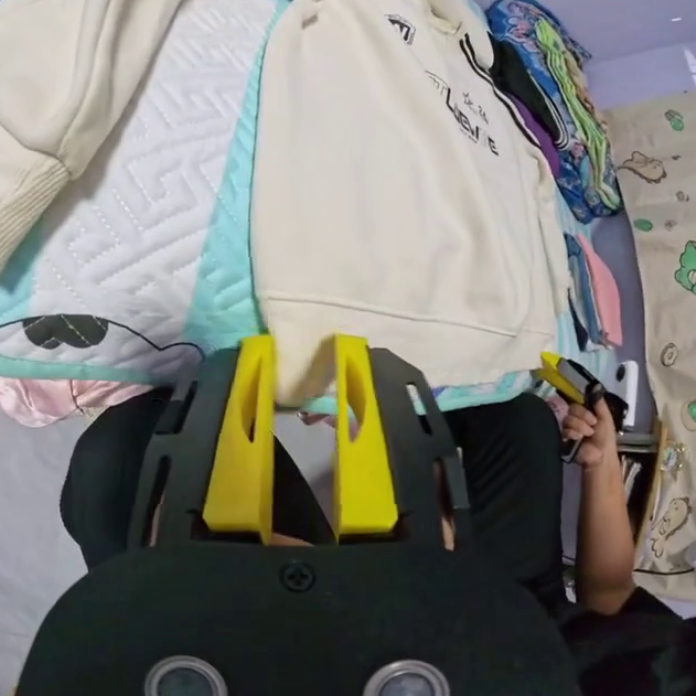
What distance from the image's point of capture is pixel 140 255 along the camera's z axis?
15.8 cm

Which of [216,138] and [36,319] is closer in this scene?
[36,319]

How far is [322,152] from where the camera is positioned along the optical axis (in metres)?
0.24

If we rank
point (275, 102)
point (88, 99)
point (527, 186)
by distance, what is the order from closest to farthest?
point (88, 99) < point (275, 102) < point (527, 186)

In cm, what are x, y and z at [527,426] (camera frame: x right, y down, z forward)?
(38.9, 16.7, 60.2)

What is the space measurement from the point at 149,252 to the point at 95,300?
46 mm

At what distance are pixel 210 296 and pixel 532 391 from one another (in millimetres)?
714

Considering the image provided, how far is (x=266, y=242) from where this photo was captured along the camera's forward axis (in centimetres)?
20.6

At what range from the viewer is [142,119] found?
0.14 meters

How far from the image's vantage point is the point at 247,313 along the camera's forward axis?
21.9cm

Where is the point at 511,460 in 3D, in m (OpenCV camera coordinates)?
(0.340, 0.229, 0.574)

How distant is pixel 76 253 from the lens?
0.13 m

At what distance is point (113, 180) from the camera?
5.31 inches

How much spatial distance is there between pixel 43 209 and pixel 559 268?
119.6cm

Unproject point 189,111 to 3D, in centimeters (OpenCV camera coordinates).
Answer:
(-10.7, -16.8, 16.1)

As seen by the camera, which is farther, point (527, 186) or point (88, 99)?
point (527, 186)

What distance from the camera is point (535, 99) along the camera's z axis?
72.5cm

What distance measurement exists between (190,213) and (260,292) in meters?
0.07

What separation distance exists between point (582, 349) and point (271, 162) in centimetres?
126.8

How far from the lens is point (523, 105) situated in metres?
0.69

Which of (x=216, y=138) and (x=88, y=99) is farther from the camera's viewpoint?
(x=216, y=138)

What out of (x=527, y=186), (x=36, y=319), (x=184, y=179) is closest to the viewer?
(x=36, y=319)
